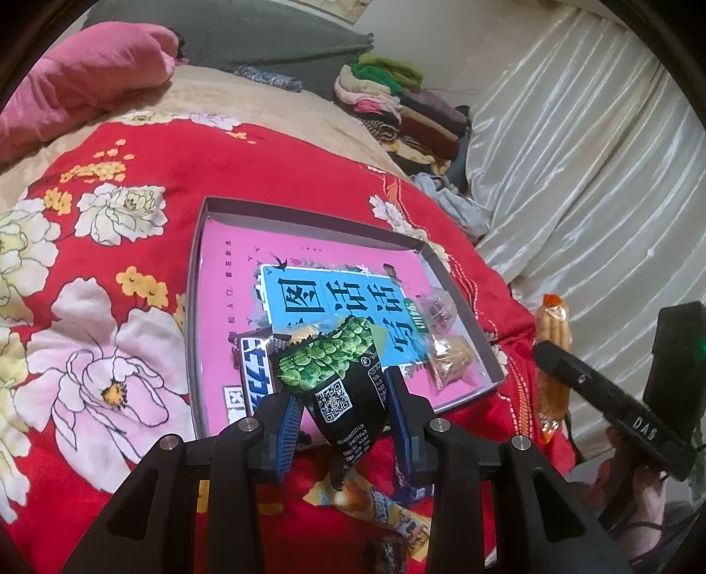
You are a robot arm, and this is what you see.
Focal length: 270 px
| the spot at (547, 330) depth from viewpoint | 5.7 inches |
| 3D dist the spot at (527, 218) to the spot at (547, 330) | 57.7 inches |
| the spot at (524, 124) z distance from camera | 47.5 inches |
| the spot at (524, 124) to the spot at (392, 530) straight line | 80.2 inches |
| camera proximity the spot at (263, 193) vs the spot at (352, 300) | the spot at (352, 300) |
